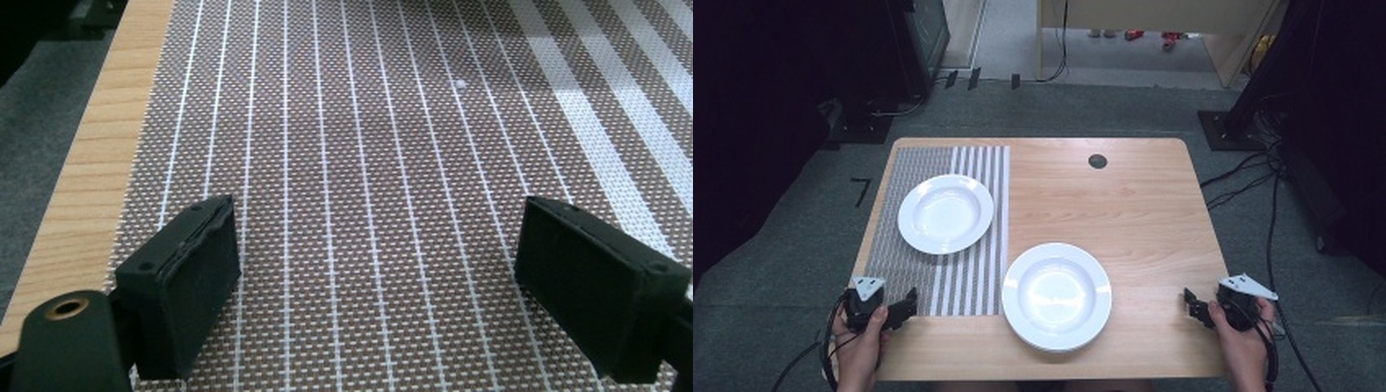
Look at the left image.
the weave @ (368, 164) distance from viewpoint - 5 in
farther from camera (the point at (162, 20) vs the point at (301, 190)) - The point at (162, 20)
nearest pick (the point at (352, 273), the point at (154, 352)) - The point at (154, 352)
camera range to the point at (390, 307) - 4 in
the point at (658, 99) distance from viewpoint - 5 in
camera range to the point at (487, 158) - 5 in
